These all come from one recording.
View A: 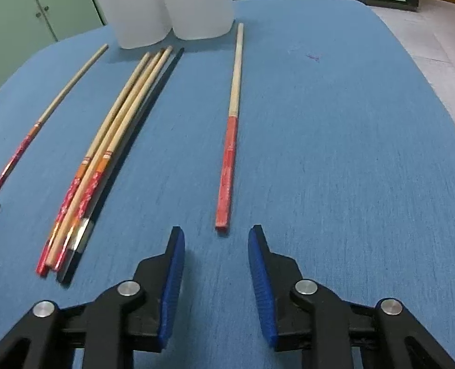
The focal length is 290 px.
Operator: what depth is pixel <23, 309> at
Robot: 123 millimetres
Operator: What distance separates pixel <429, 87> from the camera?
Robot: 173 millimetres
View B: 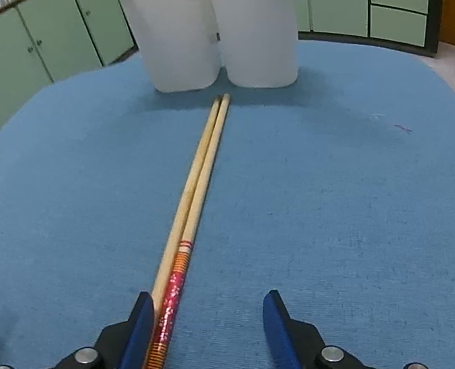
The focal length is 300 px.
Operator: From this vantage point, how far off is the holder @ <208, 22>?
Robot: 225 millimetres
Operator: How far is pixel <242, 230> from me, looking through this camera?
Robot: 152 millimetres
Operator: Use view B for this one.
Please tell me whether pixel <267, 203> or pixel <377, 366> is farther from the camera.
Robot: pixel <267, 203>
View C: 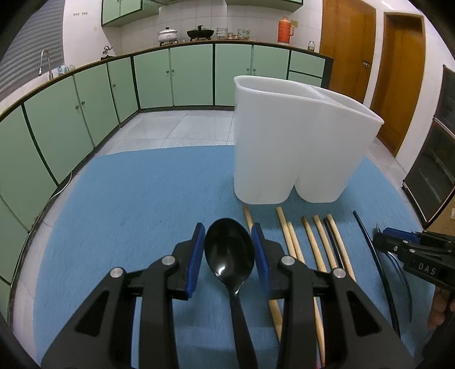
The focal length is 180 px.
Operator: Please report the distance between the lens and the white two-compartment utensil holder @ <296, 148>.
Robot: 136 millimetres
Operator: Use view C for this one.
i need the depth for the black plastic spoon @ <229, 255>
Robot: 100 millimetres
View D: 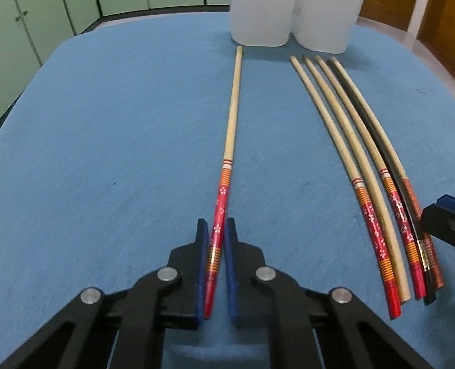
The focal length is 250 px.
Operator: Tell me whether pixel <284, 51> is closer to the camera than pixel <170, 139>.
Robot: no
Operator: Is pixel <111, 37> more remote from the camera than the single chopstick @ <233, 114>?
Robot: yes
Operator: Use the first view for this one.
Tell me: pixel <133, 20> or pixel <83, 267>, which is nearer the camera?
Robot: pixel <83, 267>
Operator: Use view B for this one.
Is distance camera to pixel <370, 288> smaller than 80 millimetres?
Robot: no
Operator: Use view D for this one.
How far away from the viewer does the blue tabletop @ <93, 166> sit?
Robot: 151 millimetres
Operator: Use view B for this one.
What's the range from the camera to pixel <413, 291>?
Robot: 112 millimetres
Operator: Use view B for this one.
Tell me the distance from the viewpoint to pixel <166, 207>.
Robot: 171 millimetres
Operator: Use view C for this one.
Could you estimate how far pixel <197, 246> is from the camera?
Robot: 92 millimetres
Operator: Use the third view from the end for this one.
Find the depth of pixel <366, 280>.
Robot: 121 millimetres
